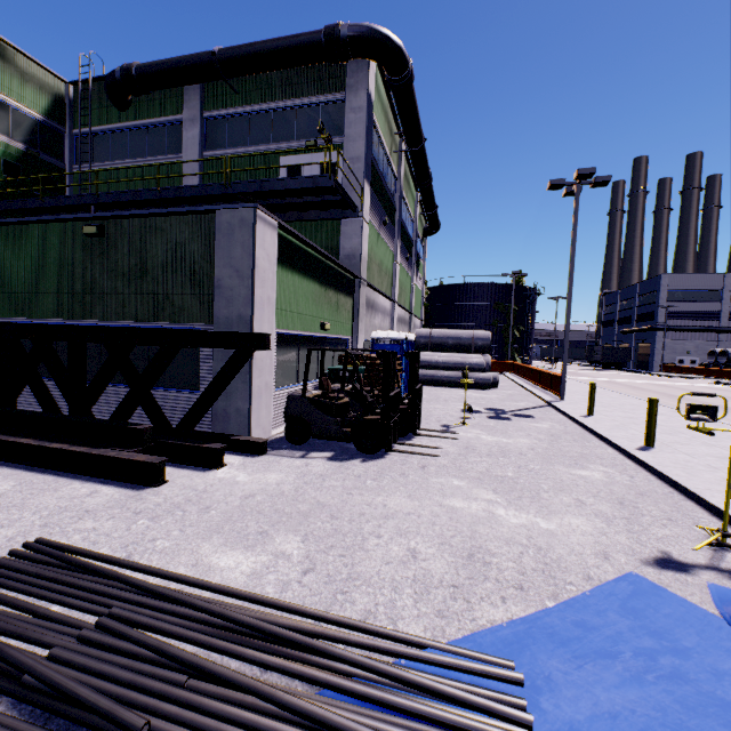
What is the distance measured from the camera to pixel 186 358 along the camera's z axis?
8.56 metres

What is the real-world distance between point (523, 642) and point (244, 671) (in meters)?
2.12

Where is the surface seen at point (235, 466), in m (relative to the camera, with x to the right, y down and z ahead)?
(-2.38, 1.85, 6.71)

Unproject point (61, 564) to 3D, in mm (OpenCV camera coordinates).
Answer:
(-2977, 1949, 3574)

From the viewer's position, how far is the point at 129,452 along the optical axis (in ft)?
19.7

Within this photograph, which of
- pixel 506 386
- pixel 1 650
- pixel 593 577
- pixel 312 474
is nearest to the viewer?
pixel 1 650

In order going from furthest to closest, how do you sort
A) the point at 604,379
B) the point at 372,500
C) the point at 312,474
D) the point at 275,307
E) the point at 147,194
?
the point at 604,379 → the point at 147,194 → the point at 275,307 → the point at 312,474 → the point at 372,500

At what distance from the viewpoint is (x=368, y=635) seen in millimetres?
2945

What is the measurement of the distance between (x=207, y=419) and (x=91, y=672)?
635 centimetres

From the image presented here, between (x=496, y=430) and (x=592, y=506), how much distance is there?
5097 millimetres

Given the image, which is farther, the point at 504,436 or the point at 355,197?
the point at 355,197

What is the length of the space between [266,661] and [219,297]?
6872 mm

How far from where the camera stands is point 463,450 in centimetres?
840

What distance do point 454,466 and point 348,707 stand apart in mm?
5295

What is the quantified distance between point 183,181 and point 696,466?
21.2 m

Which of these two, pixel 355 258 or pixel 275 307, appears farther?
pixel 355 258

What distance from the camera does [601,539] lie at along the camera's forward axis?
4.63 meters

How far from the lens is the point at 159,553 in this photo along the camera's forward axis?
3.94 metres

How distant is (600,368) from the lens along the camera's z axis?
64562 mm

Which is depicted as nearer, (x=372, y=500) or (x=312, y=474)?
(x=372, y=500)

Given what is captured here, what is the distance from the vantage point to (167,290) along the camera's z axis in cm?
846

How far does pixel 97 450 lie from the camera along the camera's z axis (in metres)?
6.04

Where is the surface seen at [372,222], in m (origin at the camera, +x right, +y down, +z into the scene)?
(0.36, -6.88, 17.53)
